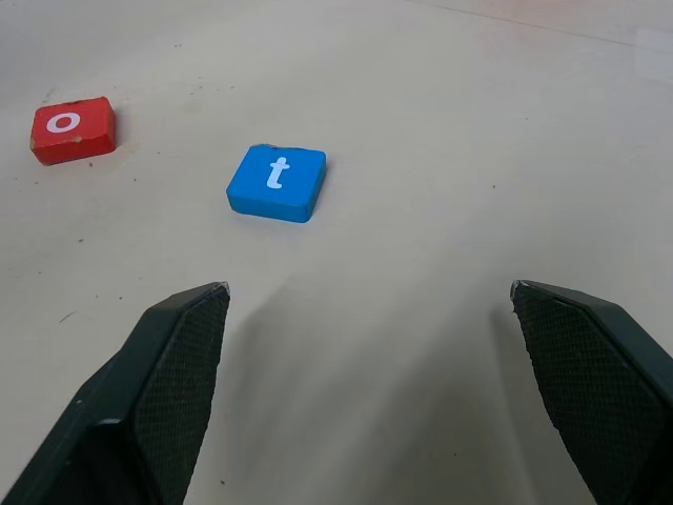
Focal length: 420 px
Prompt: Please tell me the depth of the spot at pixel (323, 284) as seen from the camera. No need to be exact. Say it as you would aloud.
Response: twelve centimetres

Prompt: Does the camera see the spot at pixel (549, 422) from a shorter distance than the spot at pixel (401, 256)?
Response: yes

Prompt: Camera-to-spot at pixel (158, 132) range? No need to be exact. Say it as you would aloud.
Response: eighteen centimetres

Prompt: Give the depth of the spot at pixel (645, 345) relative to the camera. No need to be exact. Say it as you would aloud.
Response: seven centimetres

